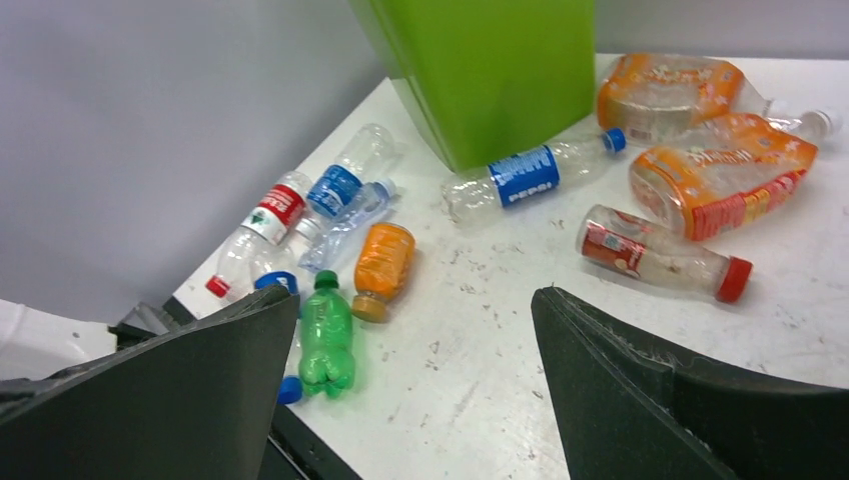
By how much should the gripper move forward to bring its tips level with the orange bottle at (387,252)? Give it in cm. ~24.3 cm
My fingers vs the orange bottle at (387,252): how far apart, left to right? Give it in cm. left 3.7 cm
